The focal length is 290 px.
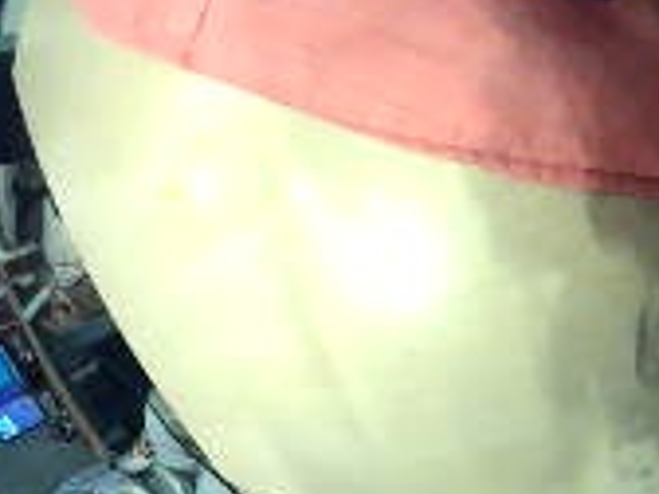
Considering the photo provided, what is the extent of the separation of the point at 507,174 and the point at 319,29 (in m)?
0.077

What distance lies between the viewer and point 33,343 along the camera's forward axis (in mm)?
580

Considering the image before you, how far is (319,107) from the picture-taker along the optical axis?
0.338 feet

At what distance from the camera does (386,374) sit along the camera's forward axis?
12.4cm

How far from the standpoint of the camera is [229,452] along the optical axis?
22.5 cm

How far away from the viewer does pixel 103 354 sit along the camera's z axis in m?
1.443

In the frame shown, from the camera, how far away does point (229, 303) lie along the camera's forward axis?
6.12 inches

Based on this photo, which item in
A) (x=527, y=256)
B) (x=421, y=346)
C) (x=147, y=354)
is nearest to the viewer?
(x=527, y=256)

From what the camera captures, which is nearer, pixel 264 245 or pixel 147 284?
pixel 264 245

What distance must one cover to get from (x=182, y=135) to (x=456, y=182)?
0.126 metres

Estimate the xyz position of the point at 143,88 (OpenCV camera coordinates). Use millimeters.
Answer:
(-100, -95, 135)

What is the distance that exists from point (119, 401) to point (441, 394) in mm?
2107

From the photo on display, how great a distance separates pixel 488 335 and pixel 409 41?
10.3cm

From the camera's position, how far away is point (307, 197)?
0.381 feet

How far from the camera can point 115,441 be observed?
1239 mm

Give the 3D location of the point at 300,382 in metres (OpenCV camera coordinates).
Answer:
(-0.014, 0.074, 0.149)

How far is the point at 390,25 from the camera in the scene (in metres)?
0.084

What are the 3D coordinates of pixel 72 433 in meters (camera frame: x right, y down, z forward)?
(-1.499, 1.105, 1.095)

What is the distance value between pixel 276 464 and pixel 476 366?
0.592ft

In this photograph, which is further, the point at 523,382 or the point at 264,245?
the point at 264,245

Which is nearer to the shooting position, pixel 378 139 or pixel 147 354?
pixel 378 139

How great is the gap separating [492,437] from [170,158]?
0.210m

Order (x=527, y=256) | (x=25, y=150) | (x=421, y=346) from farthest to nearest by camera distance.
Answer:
(x=25, y=150)
(x=421, y=346)
(x=527, y=256)
